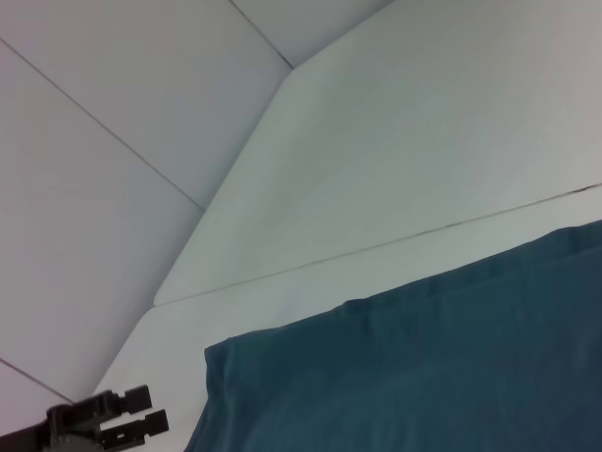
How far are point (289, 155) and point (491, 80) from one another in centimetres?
38.1

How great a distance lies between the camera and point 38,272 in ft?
2.93

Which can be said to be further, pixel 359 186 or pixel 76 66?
pixel 76 66

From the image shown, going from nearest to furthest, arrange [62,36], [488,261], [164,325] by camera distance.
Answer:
[488,261] < [164,325] < [62,36]

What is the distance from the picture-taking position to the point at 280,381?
0.53 meters

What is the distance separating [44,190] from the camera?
91.7 cm

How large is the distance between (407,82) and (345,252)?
28.2cm

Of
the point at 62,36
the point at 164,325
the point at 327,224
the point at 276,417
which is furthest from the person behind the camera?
the point at 62,36

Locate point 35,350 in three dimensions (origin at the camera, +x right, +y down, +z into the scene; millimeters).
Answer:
(-385, 181, 873)

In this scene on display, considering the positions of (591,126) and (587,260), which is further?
(591,126)

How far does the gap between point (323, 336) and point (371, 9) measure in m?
0.72

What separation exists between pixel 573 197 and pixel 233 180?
2.334ft

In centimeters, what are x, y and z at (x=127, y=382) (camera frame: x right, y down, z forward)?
(-23.2, 21.0, 80.2)

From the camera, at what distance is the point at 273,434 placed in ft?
1.61

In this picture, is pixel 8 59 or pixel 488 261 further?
pixel 8 59

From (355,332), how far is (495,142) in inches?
8.29

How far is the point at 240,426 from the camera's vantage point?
530 mm

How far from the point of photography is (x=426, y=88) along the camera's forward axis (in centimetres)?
70.9

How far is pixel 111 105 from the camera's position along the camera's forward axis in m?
1.00

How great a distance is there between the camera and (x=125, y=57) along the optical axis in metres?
1.03

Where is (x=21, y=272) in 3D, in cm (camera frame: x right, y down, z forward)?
(-40.9, 6.7, 87.8)

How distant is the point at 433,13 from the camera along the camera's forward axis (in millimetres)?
857

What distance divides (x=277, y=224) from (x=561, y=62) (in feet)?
1.26
